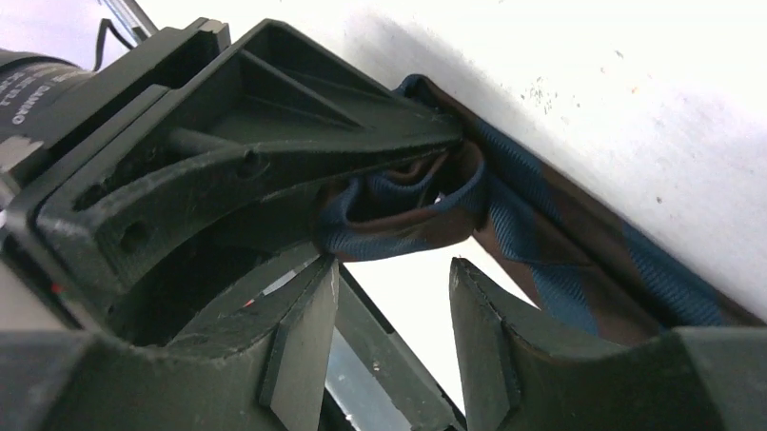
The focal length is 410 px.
Is the fabric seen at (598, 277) sitting left or right of the fingertips?
[A] left
[B] right
Answer: B
